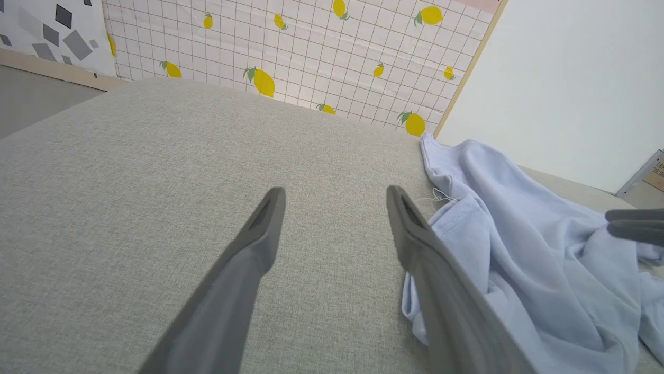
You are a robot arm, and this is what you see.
**I'm trying to figure out if the lemon-patterned wall at pixel (309, 42) or the garment at pixel (520, 245) is closer to the camera. Which?**
the garment

**Please estimate how far the lemon-patterned wall at pixel (309, 42) lies from the garment at pixel (520, 245).**
32.9 inches

**If you measured from the camera, would the spot at (245, 63) or the spot at (66, 140) be closer?**
the spot at (66, 140)

**So how far away from us is the spot at (537, 226) in this picture?**
12.5 inches

